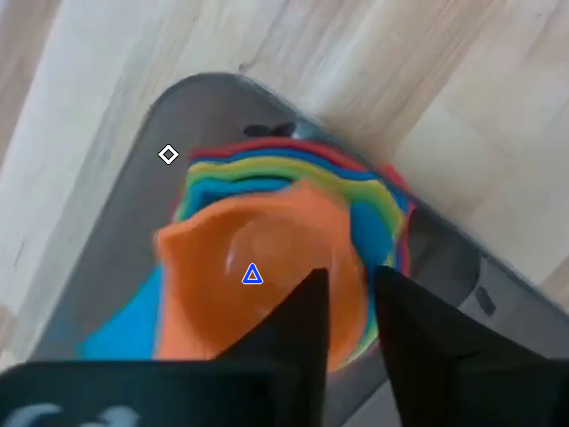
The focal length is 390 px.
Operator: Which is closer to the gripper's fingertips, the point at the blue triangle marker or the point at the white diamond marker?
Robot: point at the blue triangle marker
